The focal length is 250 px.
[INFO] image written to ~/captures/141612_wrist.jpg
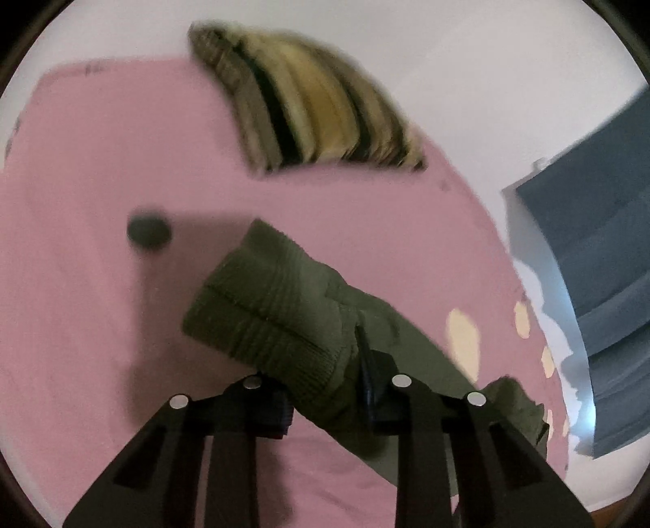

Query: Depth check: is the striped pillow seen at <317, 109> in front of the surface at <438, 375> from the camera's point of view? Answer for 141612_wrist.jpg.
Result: no
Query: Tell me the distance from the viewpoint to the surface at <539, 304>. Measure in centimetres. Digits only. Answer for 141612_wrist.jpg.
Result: 67.5
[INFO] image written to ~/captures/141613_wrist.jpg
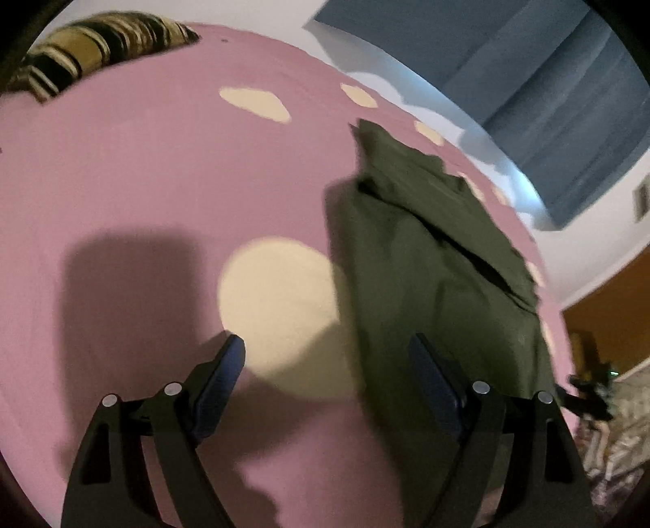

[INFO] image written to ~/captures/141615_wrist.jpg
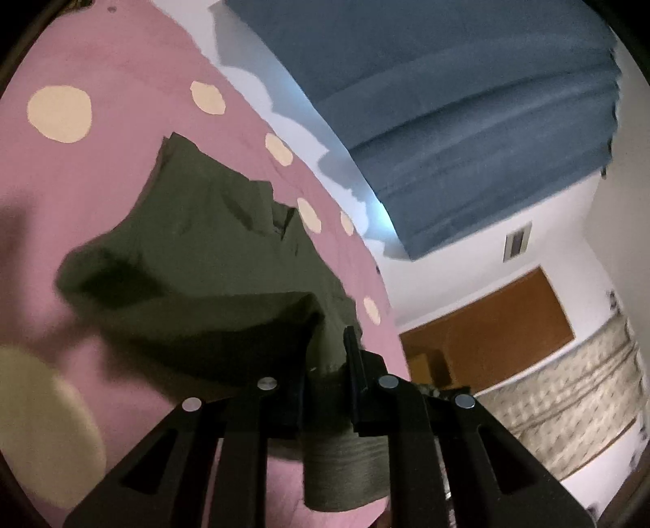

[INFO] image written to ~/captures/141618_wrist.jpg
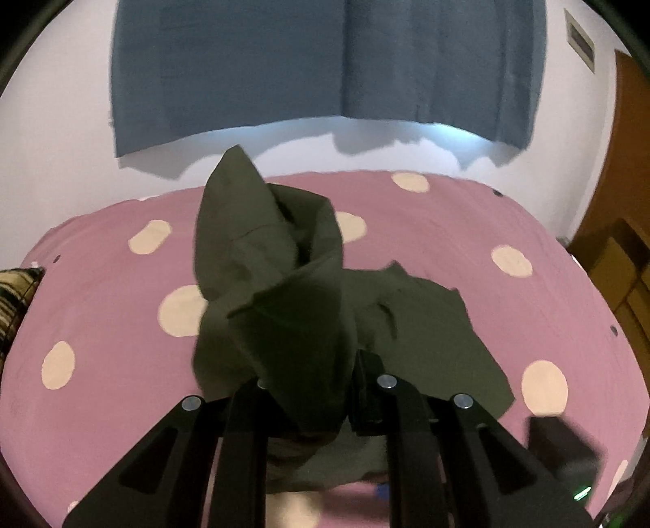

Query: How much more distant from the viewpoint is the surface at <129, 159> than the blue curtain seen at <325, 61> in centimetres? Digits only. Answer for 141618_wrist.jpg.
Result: 9.4
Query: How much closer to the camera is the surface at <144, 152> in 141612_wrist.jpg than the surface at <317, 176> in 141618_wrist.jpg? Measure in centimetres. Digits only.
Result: 41.3
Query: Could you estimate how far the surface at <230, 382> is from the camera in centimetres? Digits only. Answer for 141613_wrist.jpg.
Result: 8.6
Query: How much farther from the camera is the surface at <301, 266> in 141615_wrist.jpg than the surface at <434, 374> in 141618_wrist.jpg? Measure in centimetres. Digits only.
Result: 20.2
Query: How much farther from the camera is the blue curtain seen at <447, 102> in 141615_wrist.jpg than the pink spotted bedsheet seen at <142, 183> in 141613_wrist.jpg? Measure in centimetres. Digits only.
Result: 52.0
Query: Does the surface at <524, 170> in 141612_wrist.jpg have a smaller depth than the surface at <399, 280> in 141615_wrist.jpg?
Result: yes
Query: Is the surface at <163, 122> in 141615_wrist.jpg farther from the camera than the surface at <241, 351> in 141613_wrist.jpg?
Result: yes
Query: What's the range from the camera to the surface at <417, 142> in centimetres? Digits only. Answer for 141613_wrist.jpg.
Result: 49.7
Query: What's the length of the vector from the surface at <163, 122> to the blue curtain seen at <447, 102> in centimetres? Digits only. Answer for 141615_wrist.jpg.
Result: 86.3
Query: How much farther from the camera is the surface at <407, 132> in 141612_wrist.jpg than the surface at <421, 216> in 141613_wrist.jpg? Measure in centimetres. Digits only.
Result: 14.2
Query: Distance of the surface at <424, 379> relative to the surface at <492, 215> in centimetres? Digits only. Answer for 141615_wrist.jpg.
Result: 141.0
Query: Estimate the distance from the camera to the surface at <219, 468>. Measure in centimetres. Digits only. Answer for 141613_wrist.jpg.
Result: 8.4
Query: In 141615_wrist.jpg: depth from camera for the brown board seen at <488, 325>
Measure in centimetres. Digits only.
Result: 203.3
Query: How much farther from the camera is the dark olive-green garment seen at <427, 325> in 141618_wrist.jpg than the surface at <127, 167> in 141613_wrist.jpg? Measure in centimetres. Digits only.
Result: 14.4
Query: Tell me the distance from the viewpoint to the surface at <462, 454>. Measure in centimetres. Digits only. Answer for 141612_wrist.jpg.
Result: 4.9
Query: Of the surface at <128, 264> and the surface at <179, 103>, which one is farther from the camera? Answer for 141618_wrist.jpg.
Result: surface at <179, 103>
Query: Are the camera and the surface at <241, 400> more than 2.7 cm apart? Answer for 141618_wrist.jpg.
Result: yes
